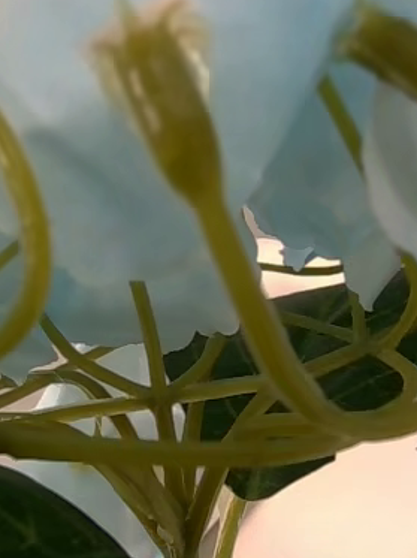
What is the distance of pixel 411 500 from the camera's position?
47.6 cm

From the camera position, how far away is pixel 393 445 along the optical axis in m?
0.527

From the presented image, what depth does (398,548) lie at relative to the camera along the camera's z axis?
1.490 ft

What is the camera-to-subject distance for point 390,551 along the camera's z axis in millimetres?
456

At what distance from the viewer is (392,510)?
1.576ft

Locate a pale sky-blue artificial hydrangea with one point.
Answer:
(187, 51)

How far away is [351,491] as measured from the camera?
1.709 feet

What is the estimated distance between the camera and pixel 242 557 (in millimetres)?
551
